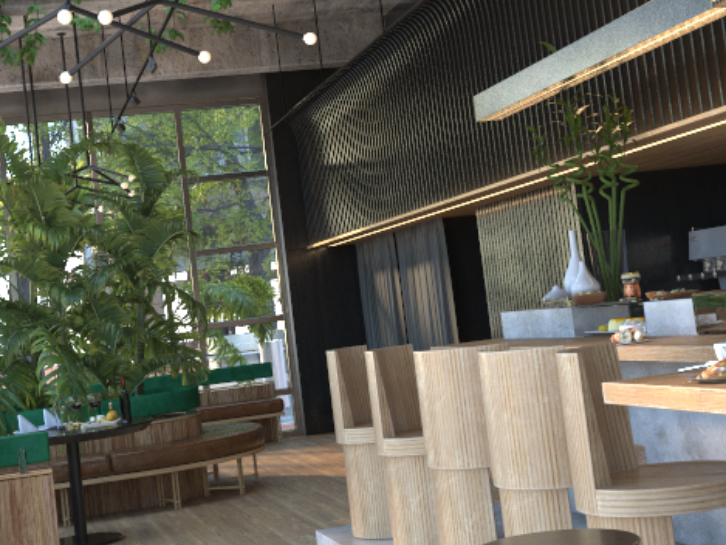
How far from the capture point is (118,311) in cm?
1111

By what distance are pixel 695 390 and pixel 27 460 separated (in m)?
5.15

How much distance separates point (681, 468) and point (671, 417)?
69.1 inches

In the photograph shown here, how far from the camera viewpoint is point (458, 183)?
33.7ft

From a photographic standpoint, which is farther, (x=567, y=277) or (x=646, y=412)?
(x=567, y=277)

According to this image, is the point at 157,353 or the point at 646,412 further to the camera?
the point at 157,353

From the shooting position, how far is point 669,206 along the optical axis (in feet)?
31.5

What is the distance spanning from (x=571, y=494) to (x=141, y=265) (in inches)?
190

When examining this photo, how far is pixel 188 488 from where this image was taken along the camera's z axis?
10.8 meters

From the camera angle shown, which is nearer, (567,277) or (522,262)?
(567,277)

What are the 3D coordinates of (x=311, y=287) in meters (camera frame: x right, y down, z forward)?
(-0.57, 0.16, 15.22)

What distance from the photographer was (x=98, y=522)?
10035 millimetres

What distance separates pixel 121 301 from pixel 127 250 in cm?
51

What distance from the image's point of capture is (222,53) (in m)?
14.4

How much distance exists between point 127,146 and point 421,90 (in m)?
2.61

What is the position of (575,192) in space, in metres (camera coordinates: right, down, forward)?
(1.45, -0.55, 9.44)

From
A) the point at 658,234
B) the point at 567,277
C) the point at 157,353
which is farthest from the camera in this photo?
the point at 157,353

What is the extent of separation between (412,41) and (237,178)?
4.93 m

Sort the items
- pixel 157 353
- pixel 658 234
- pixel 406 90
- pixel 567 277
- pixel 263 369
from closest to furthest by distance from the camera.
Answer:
pixel 567 277
pixel 658 234
pixel 406 90
pixel 157 353
pixel 263 369

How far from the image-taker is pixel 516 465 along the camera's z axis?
482cm

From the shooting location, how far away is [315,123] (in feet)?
47.1

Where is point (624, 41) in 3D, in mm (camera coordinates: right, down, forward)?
(1152, -1023, 6049)

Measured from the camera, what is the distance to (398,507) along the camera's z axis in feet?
20.9
